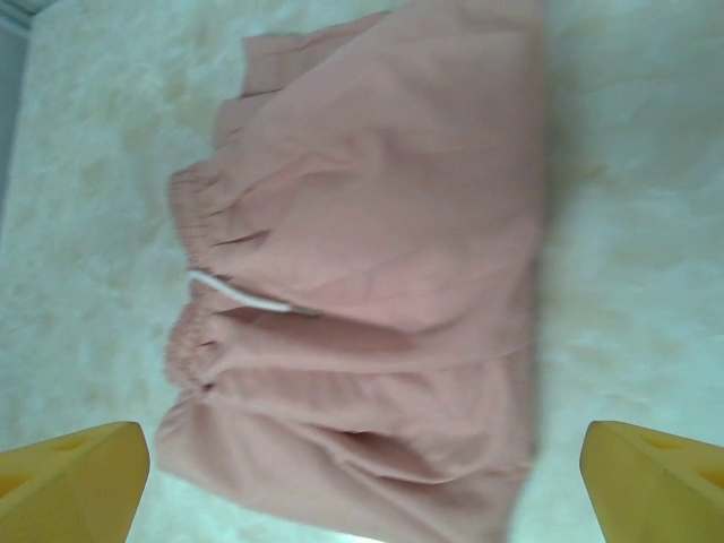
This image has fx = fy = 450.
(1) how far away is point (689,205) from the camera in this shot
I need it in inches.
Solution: 8.3 in
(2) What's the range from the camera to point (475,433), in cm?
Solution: 23.0 cm
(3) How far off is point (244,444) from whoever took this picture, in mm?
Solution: 295 mm
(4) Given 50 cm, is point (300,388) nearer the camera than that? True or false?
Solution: true
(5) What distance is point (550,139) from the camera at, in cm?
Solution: 24.9 cm
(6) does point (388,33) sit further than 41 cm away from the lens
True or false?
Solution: false
